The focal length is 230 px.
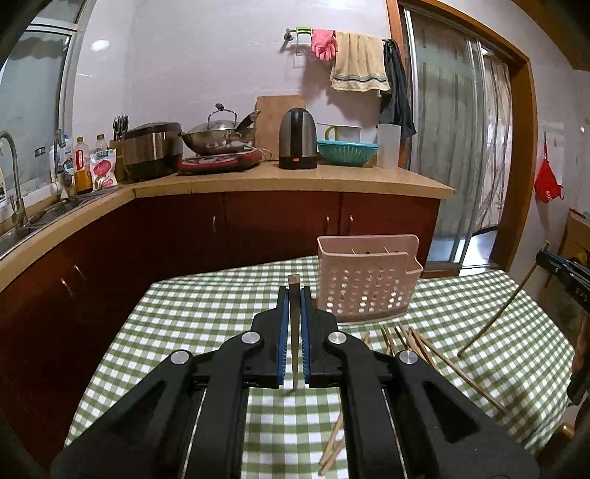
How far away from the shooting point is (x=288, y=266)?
0.583 m

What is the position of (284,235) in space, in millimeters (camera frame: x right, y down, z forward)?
(-32, -6, 726)

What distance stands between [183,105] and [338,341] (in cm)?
138.8

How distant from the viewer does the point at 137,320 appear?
35.1 cm

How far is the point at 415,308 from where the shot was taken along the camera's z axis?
0.402 meters

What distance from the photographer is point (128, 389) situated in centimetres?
21.2

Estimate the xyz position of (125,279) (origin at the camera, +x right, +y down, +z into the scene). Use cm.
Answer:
(-58.3, 14.5, 61.5)

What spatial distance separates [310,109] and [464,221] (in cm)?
142.9

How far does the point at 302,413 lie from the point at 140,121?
1575 millimetres

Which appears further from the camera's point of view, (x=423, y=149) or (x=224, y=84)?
(x=423, y=149)

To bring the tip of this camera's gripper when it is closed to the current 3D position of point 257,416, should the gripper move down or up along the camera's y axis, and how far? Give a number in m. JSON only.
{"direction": "down", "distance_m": 0.191}

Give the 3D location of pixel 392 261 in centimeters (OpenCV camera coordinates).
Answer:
(14.8, 3.5, 32.1)

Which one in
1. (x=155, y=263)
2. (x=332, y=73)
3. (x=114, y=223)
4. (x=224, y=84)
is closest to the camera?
(x=114, y=223)

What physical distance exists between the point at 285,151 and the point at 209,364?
788mm

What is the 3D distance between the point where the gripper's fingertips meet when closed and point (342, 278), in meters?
0.216

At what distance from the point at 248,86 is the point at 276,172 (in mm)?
665

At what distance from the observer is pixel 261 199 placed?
67.6 cm

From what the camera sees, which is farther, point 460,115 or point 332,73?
point 460,115

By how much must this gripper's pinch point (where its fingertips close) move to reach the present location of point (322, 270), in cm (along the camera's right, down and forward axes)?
(4.1, 1.3, 20.3)

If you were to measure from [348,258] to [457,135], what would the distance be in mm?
1683

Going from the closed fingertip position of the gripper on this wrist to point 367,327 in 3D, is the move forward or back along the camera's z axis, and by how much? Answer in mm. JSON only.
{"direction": "forward", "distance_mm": 234}

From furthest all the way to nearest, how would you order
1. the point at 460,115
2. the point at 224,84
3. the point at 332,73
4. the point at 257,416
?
the point at 460,115
the point at 224,84
the point at 332,73
the point at 257,416

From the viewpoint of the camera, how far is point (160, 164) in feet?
2.500

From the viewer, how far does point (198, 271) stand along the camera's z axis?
789mm

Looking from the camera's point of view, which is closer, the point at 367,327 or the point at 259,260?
the point at 367,327

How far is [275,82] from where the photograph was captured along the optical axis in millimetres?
983

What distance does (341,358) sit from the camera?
6.6 centimetres
